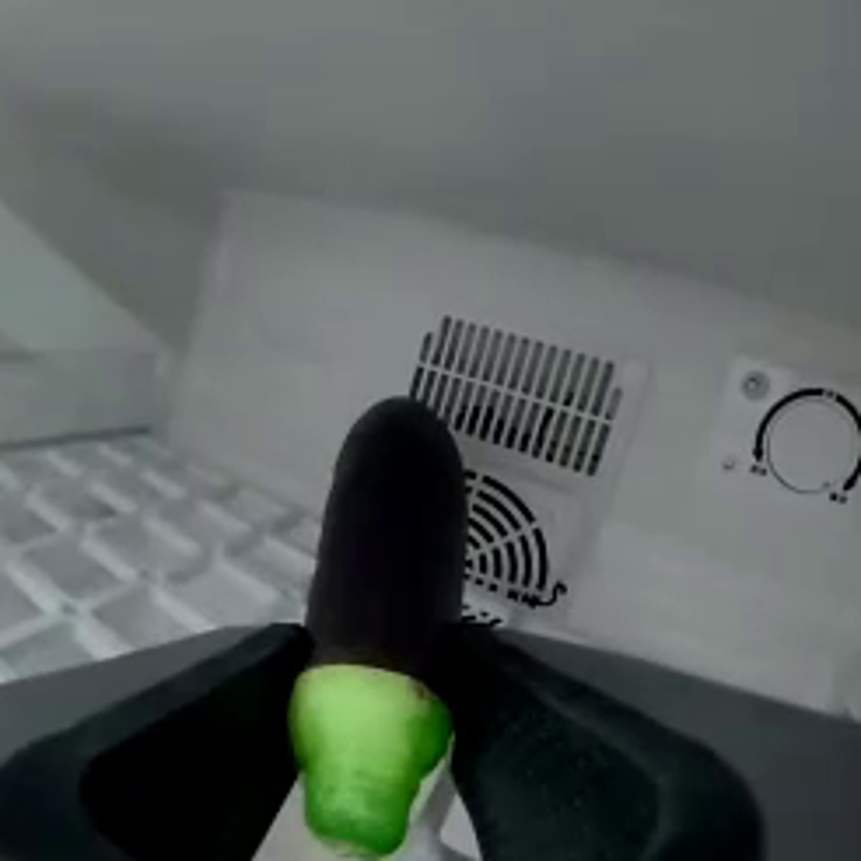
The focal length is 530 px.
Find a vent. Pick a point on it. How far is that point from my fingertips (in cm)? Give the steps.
Where the fingertips would meet: pixel (348, 609), depth ≈ 10.7 cm
Vent: pixel (530, 397), depth ≈ 21.1 cm
Forward = object depth - fingertip depth = 21.1 - 10.7 = 10.4 cm
Right of the fingertips ≈ 6.8 cm
Down from the fingertips ≈ -3.8 cm
Straight-line distance = √(forward² + right² + down²) = √(10.4² + 6.8² + (-3.8)²) = 13.0 cm
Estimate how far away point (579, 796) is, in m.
0.064
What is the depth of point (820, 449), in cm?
16.4
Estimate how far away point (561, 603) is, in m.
0.202
